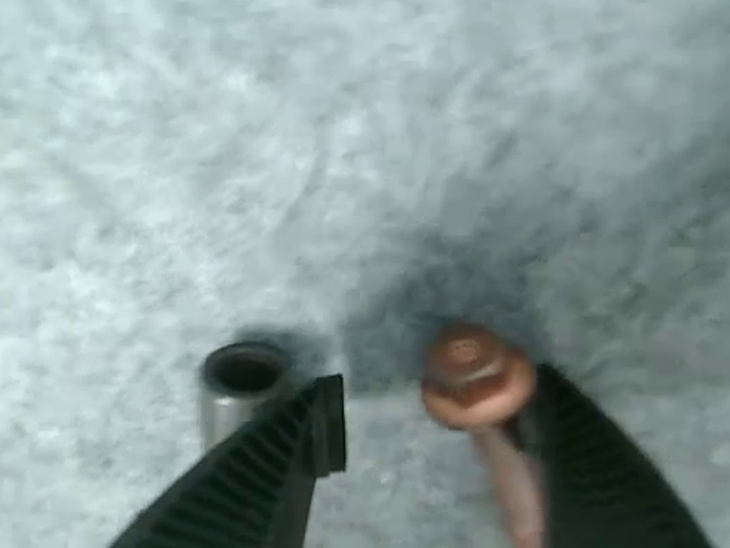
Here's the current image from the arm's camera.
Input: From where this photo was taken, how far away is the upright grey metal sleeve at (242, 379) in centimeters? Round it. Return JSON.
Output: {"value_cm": 12}
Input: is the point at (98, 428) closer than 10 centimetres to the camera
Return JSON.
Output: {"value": false}
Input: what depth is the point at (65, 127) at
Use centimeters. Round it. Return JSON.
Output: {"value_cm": 11}
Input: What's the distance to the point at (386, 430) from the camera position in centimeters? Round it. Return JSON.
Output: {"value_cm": 13}
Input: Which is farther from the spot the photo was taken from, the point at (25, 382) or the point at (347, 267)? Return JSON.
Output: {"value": "point at (25, 382)"}
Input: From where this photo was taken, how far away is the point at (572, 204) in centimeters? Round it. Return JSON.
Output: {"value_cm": 10}
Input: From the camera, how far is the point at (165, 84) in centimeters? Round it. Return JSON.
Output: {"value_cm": 10}
